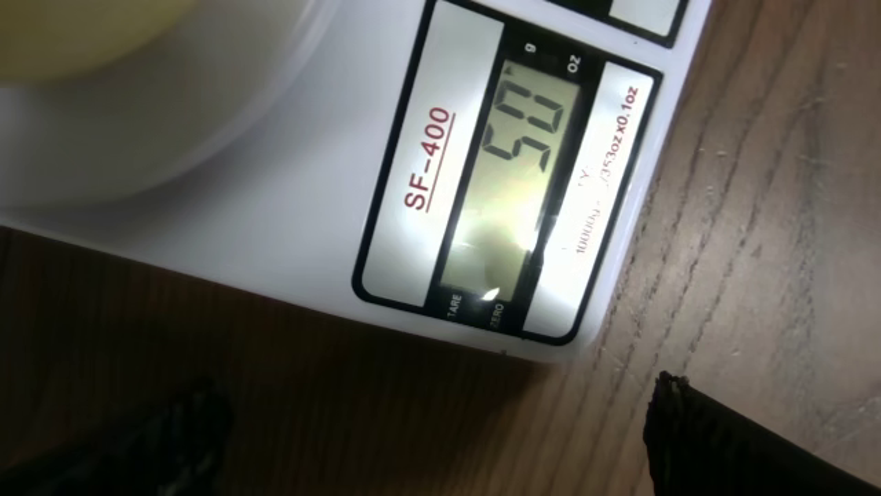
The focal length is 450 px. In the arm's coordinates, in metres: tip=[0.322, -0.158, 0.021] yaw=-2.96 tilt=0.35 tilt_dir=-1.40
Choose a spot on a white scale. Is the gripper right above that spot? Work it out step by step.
White scale: at (420, 204)
Where the gripper would land: (438, 357)
Error right in the picture ≈ -0.004 m
Error up in the picture ≈ 0.042 m
Picture right, in the arm's axes = (cos(yaw), sin(yaw)) = (cos(-2.96), sin(-2.96)) = (-0.984, -0.181)
Picture up, in the arm's axes = (-sin(yaw), cos(yaw)) = (0.181, -0.984)
Move = error right × picture right + error up × picture up = -0.004 × (-0.984, -0.181) + 0.042 × (0.181, -0.984) = (0.012, -0.041) m
Target = tip + move = (0.322, -0.158) + (0.012, -0.041) = (0.334, -0.199) m
Length of the move = √(0.012² + (-0.041)²) = 0.043 m
Lined up (within 0.02 m)? 0.043 ≥ 0.02, so no
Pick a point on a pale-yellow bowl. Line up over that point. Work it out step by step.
Pale-yellow bowl: at (65, 36)
Where the gripper would land: (438, 357)
Error right in the picture ≈ -0.062 m
Error up in the picture ≈ 0.070 m
Picture right, in the arm's axes = (cos(yaw), sin(yaw)) = (cos(-2.96), sin(-2.96)) = (-0.984, -0.181)
Picture up, in the arm's axes = (-sin(yaw), cos(yaw)) = (0.181, -0.984)
Move = error right × picture right + error up × picture up = -0.062 × (-0.984, -0.181) + 0.070 × (0.181, -0.984) = (0.074, -0.058) m
Target = tip + move = (0.322, -0.158) + (0.074, -0.058) = (0.396, -0.216) m
Length of the move = √(0.074² + (-0.058)²) = 0.094 m
Already lined up (within 0.02 m)? 0.094 ≥ 0.02, so no
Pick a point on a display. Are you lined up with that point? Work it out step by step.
Display: at (533, 101)
Where the gripper would land: (438, 357)
Error right in the picture ≈ 0.021 m
Error up in the picture ≈ 0.065 m
Picture right, in the arm's axes = (cos(yaw), sin(yaw)) = (cos(-2.96), sin(-2.96)) = (-0.984, -0.181)
Picture up, in the arm's axes = (-sin(yaw), cos(yaw)) = (0.181, -0.984)
Move = error right × picture right + error up × picture up = 0.021 × (-0.984, -0.181) + 0.065 × (0.181, -0.984) = (-0.009, -0.068) m
Target = tip + move = (0.322, -0.158) + (-0.009, -0.068) = (0.313, -0.226) m
Length of the move = √((-0.009)² + (-0.068)²) = 0.069 m
Lined up (within 0.02 m)? 0.069 ≥ 0.02, so no
